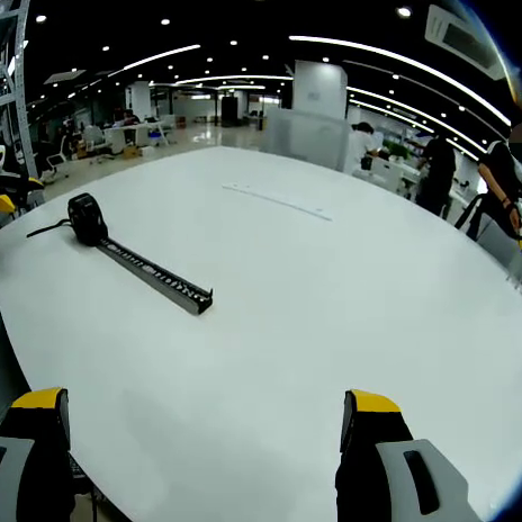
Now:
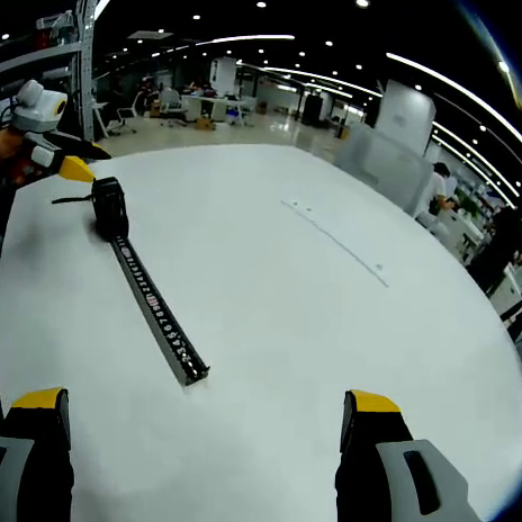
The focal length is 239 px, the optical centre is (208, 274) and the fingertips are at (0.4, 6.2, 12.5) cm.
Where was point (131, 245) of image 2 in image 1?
[114, 242]
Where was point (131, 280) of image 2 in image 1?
[125, 264]
